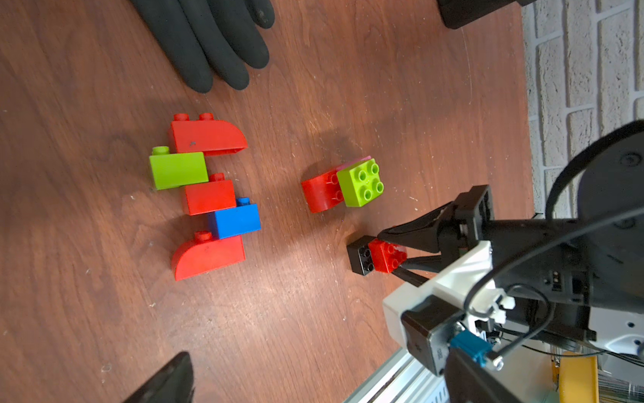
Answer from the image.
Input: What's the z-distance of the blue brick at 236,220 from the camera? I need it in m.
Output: Approx. 0.188 m.
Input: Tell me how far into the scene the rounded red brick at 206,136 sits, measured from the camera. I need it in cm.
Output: Approx. 17.7 cm.
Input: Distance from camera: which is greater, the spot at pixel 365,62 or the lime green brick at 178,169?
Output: The spot at pixel 365,62.
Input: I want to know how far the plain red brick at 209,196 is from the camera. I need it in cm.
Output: Approx. 17.8 cm.
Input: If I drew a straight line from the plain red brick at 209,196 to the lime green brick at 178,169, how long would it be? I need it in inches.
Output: Approx. 1.0 in.
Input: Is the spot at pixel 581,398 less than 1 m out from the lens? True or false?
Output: True.
